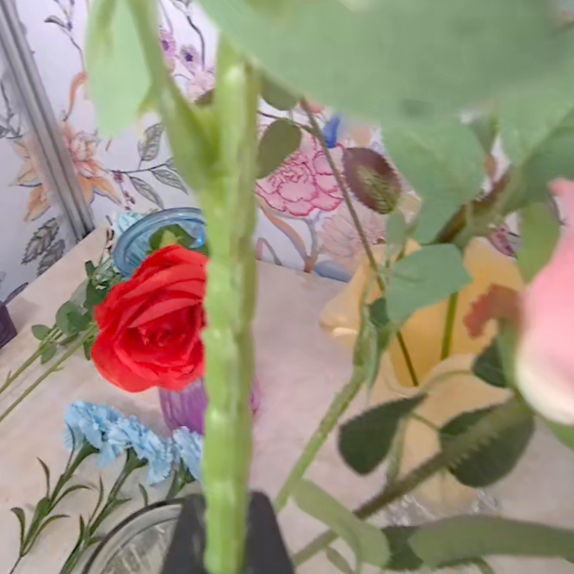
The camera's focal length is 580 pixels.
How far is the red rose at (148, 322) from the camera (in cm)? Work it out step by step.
Actual size ≈ 6.8 cm
Edges: (147, 389), (151, 255)
Size in the image = √((151 − 147)² + (389 − 255)²) = 134 px
Depth = focal length × actual size ÷ size in the image = 580 × 6.8 ÷ 134 = 29.4 cm
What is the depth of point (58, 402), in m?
0.708
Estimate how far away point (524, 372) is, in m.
0.109
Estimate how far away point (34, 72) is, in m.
0.922
